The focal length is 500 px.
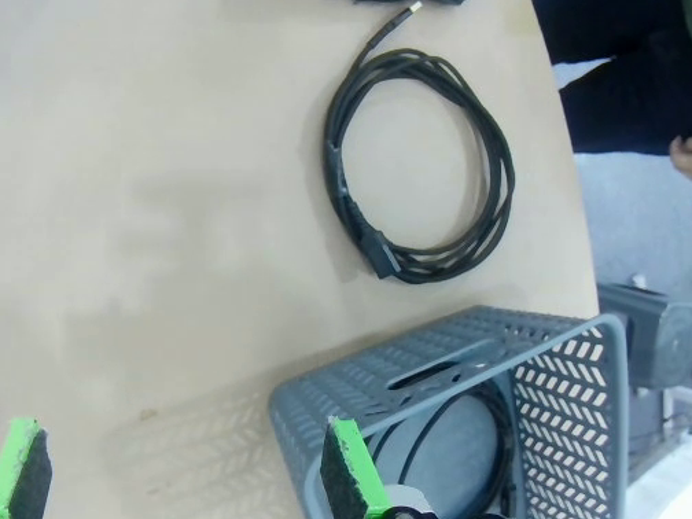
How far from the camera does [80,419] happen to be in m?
0.29

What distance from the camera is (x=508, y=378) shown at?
40.5 cm

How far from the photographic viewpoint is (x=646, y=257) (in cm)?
171.0

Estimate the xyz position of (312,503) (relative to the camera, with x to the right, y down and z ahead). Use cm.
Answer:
(-1.6, 11.6, 21.8)

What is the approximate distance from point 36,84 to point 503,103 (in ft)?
1.15

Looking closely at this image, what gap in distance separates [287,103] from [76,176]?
5.80 inches

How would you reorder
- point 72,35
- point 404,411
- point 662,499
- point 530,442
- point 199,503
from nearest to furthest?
1. point 404,411
2. point 72,35
3. point 199,503
4. point 530,442
5. point 662,499

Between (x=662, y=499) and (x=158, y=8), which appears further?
(x=662, y=499)

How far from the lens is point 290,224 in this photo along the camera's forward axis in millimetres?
334

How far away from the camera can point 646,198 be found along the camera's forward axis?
1699 millimetres

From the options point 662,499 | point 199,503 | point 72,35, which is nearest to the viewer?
point 72,35

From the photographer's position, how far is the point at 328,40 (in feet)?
1.10

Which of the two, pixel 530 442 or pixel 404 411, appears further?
pixel 530 442

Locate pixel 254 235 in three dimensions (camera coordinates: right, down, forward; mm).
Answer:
(-60, -16, 326)

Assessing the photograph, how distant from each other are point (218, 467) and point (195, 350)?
3.46 inches

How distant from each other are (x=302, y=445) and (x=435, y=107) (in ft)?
0.86

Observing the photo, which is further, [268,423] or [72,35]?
[268,423]

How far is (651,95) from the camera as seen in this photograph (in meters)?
0.61

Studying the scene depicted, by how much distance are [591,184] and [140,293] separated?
5.374ft

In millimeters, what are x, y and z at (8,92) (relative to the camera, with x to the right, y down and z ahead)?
(-217, -112, 260)

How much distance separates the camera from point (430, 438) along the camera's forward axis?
1.257ft

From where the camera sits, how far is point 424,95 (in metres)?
0.36

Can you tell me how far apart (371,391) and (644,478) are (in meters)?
2.10
